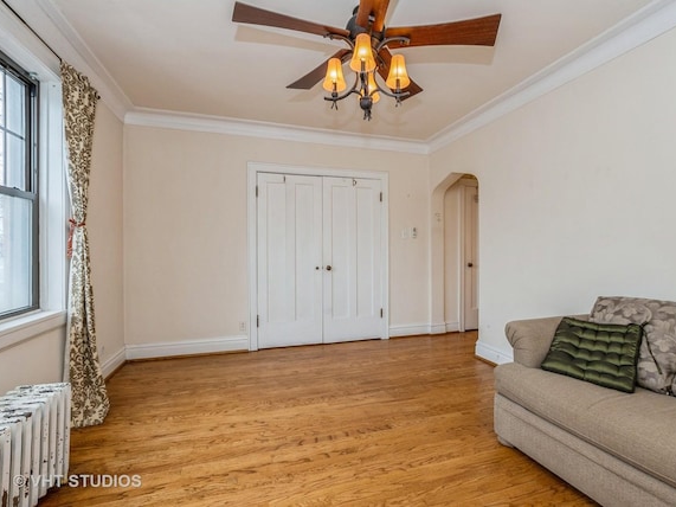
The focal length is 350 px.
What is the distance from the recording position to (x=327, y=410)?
8.71 feet

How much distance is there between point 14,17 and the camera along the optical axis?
2.10 metres

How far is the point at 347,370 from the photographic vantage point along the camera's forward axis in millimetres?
3539

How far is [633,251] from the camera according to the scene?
230 cm

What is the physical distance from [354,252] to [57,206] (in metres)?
3.03

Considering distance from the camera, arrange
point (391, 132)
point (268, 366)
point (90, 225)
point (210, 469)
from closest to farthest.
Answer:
point (210, 469)
point (90, 225)
point (268, 366)
point (391, 132)

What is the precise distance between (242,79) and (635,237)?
3.31 m

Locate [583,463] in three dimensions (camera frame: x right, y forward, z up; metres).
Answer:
(1.18, 1.62, -1.01)

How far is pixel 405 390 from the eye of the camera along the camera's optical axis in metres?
2.99

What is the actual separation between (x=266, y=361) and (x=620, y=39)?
411cm

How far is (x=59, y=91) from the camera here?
2.57 metres

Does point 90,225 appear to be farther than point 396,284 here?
No

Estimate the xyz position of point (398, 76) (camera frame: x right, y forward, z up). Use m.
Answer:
(0.35, 1.98, 1.02)

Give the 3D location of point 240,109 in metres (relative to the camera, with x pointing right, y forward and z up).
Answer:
(-1.03, 3.76, 1.54)

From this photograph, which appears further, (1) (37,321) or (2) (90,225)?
(2) (90,225)

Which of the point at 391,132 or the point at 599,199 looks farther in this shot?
the point at 391,132

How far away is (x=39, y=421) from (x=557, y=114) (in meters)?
3.99

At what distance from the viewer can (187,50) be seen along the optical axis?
267 cm

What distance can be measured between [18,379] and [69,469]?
61 cm

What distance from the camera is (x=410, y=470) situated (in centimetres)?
191

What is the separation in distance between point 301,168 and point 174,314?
7.47 ft

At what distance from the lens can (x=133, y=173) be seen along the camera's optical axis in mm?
3891

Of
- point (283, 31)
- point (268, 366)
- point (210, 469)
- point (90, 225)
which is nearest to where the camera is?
point (210, 469)
